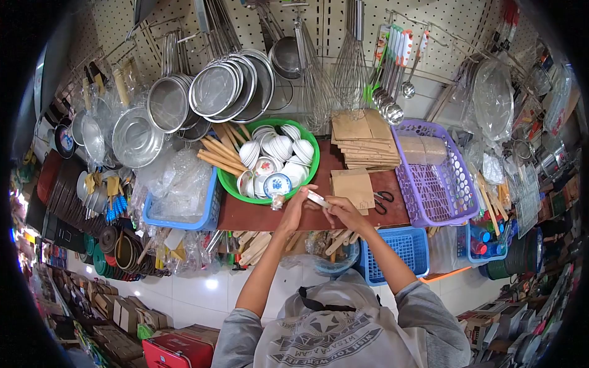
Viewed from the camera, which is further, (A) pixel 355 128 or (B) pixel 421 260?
(B) pixel 421 260

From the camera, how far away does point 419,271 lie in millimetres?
865

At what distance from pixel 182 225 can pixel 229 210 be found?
0.201 meters

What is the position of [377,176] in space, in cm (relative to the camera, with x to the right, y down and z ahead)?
(33.7, -3.2, 73.1)

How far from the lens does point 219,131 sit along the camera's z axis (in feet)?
2.072

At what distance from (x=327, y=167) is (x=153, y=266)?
1.371 meters

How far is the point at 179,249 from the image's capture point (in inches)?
35.54

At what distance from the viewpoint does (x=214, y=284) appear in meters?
3.268

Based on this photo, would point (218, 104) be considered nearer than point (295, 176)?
Yes

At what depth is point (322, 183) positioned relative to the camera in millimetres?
739

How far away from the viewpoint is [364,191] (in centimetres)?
59.0

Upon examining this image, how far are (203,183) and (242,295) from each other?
372 millimetres

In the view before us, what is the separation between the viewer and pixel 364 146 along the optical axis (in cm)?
60.6

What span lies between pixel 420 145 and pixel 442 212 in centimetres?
29.5

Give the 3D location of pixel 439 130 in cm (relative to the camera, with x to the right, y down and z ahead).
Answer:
(66.1, -24.7, 66.3)

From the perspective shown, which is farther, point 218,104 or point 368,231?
point 368,231

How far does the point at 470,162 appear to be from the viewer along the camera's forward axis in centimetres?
64.7

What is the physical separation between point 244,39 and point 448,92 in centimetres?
73.7

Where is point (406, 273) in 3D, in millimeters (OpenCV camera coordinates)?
(266, 215, 362)

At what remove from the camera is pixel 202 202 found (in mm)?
598

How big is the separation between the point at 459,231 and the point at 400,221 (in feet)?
1.754

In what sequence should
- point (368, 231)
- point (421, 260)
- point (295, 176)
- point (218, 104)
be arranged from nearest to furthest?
1. point (218, 104)
2. point (368, 231)
3. point (295, 176)
4. point (421, 260)

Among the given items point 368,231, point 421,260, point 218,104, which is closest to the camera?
point 218,104
